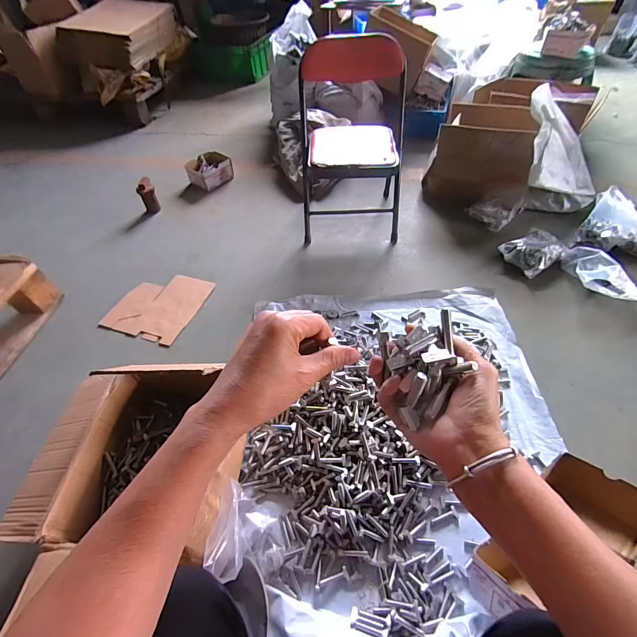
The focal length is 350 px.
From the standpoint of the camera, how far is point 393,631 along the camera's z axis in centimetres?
56.7

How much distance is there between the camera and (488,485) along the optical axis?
0.252m

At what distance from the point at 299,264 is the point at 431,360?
3.134 feet

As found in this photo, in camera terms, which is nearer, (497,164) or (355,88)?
(497,164)

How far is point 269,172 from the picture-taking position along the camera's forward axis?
1.638 m

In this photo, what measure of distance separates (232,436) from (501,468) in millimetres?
194

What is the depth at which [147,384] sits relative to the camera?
77.5 centimetres

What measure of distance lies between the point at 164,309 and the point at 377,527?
0.845 meters

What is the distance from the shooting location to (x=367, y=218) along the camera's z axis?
4.301 feet

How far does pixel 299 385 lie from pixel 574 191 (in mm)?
1433

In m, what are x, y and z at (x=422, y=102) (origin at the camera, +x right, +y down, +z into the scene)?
(0.496, -1.032, 1.687)

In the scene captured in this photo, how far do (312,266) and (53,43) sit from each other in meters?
2.146

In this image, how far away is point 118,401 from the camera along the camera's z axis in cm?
73.1

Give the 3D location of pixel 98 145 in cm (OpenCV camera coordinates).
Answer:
(-130.9, -102.7, 209.5)

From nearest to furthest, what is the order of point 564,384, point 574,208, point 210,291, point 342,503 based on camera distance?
point 342,503 < point 564,384 < point 210,291 < point 574,208

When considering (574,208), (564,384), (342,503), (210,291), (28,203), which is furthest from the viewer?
(28,203)

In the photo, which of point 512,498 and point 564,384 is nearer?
point 512,498

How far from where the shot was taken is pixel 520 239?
112.8cm

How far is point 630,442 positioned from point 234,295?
3.481ft

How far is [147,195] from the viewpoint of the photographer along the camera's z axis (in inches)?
55.72

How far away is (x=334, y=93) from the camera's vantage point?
1.639 metres

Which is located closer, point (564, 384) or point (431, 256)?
point (564, 384)

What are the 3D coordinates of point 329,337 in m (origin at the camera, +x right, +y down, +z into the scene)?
(0.009, 0.016, 0.300)
